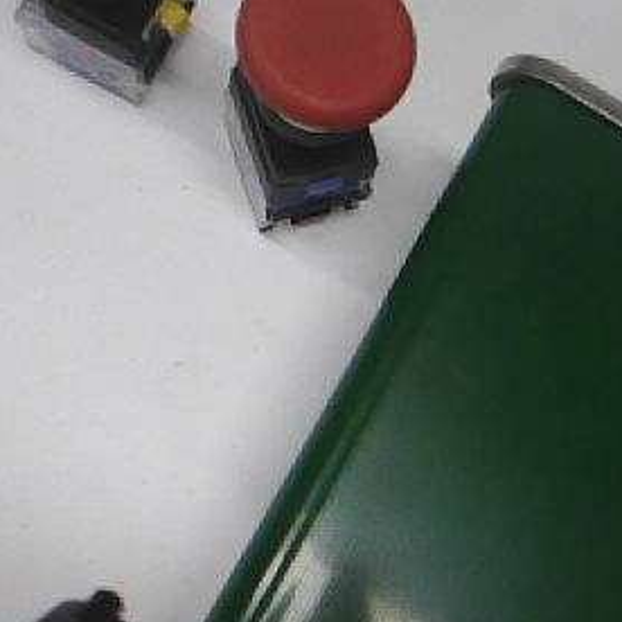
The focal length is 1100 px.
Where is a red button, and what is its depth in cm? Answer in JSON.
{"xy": [327, 28], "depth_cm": 23.3}
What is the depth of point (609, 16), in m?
0.33
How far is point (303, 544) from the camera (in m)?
0.22
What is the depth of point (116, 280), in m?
0.29
